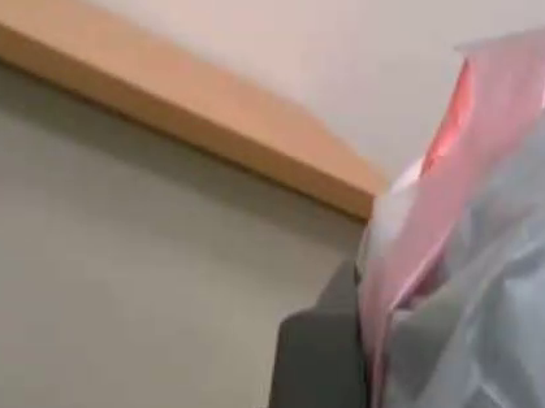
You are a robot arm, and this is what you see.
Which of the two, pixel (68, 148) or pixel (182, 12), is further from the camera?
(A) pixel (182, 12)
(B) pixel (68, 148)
(A)
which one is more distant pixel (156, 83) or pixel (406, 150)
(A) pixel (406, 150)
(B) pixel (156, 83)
(A)
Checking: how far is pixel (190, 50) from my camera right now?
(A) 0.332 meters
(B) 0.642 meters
(B)
